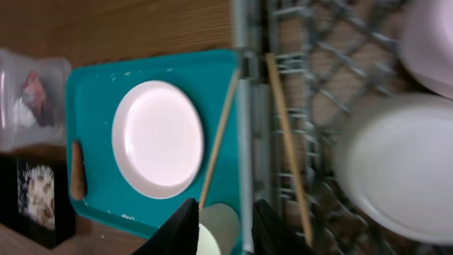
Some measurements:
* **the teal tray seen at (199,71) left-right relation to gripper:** left
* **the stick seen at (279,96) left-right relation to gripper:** right
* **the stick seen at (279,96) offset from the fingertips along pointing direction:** 17.5 centimetres
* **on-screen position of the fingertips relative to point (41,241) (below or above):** above
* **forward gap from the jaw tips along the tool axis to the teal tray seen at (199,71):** 27.3 centimetres
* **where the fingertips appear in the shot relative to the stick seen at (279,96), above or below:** below
